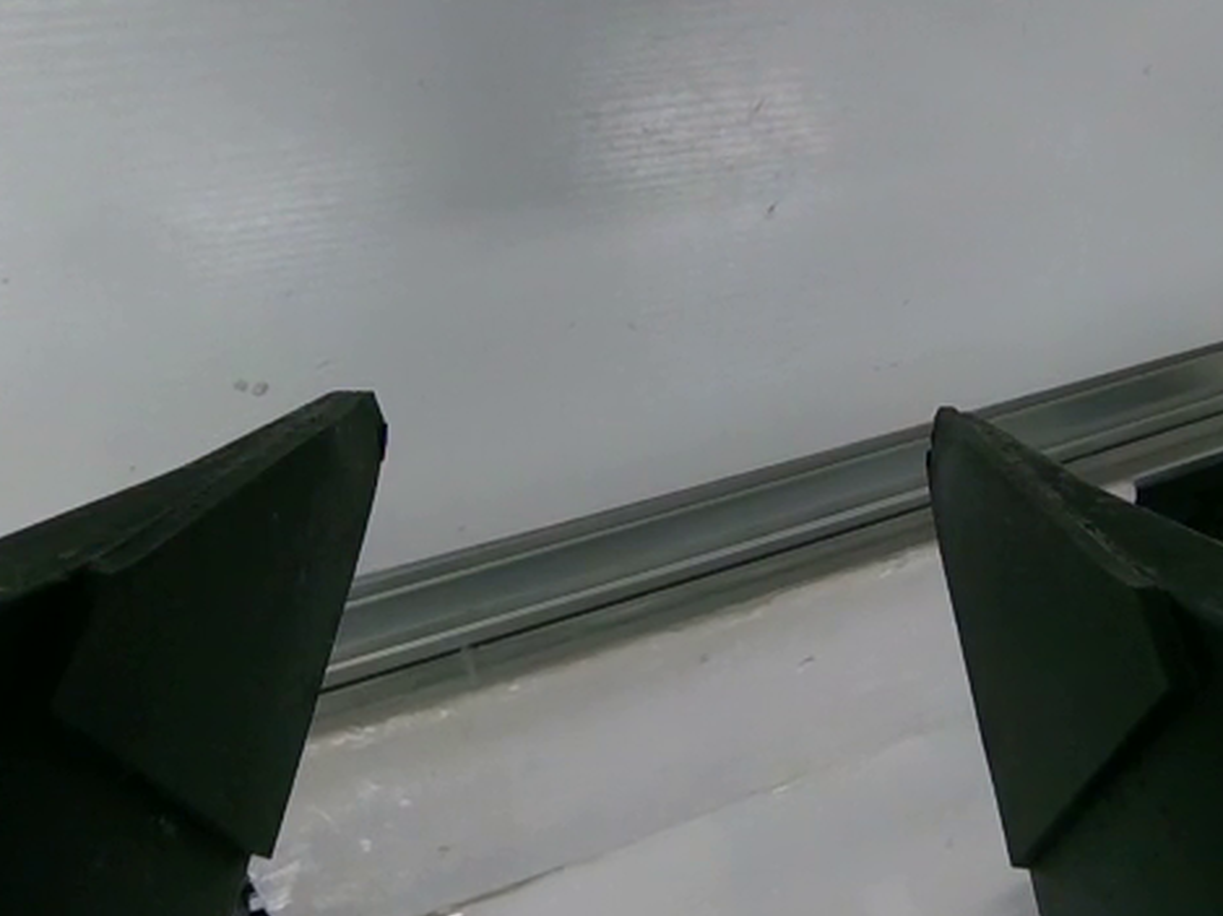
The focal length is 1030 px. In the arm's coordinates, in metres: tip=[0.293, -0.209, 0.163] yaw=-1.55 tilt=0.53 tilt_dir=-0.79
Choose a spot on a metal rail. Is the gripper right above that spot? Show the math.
Metal rail: pixel (1190, 409)
Going straight down, the gripper lands at: (447, 104)
Gap right in the picture ≈ 0.335 m
Gap up in the picture ≈ -0.197 m
Picture right, in the arm's axes = (cos(yaw), sin(yaw)) = (cos(-1.55), sin(-1.55)) = (0.021, -1.000)
Picture up, in the arm's axes = (-sin(yaw), cos(yaw)) = (1.000, 0.021)
Move = gap right × picture right + gap up × picture up = 0.335 × (0.021, -1.000) + (-0.197) × (1.000, 0.021) = (-0.190, -0.339) m
Goal = tip + move = (0.293, -0.209) + (-0.190, -0.339) = (0.103, -0.548) m
Distance to move = √((-0.190)² + (-0.339)²) = 0.389 m
Lined up (within 0.02 m)? 0.389 ≥ 0.02, so no
